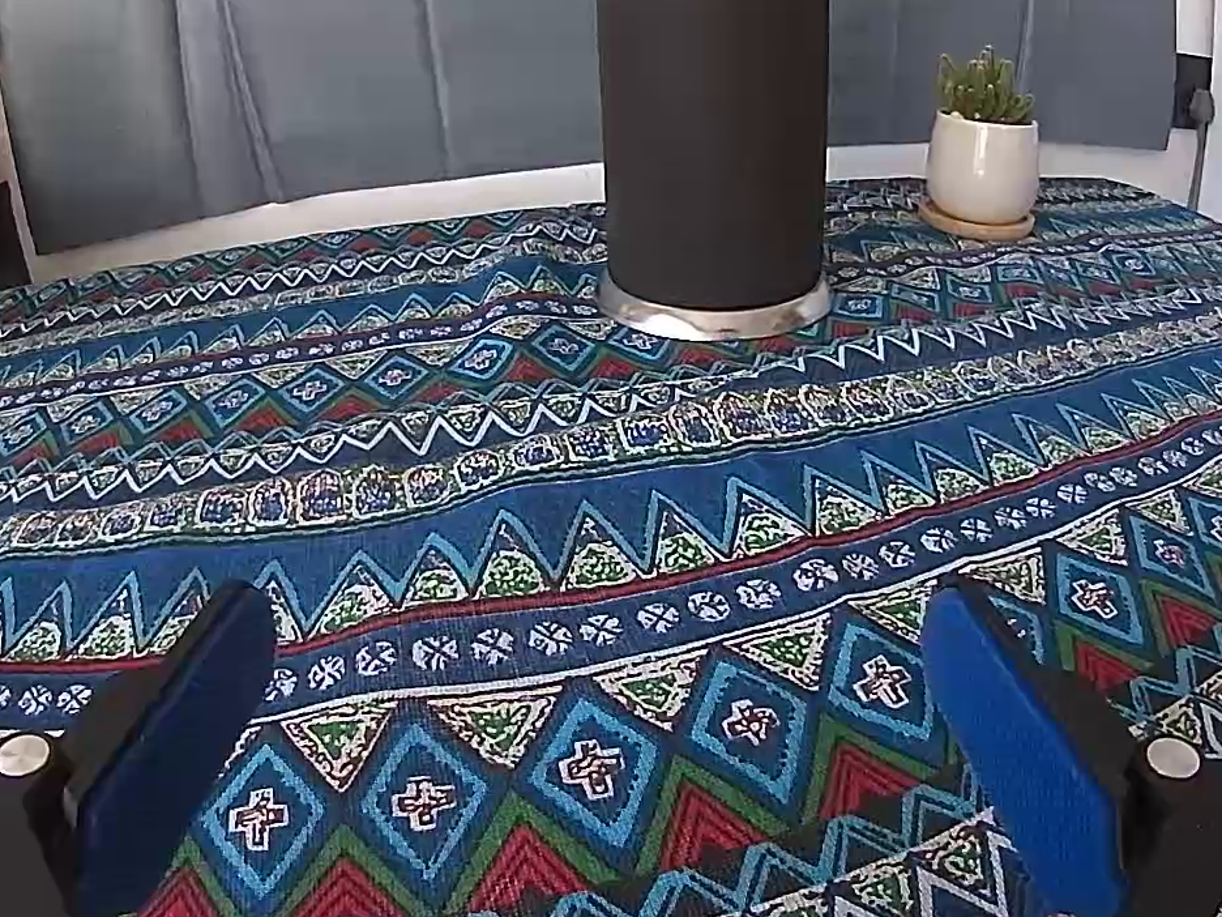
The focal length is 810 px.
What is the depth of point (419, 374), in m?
0.33
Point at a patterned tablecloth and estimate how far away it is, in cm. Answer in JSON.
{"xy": [468, 504], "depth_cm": 24.9}
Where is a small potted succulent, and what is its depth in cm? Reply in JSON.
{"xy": [983, 152], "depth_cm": 45.4}
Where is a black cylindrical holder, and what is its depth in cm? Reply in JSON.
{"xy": [712, 141], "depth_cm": 32.4}
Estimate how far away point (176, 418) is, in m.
0.31
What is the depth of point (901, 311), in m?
0.36
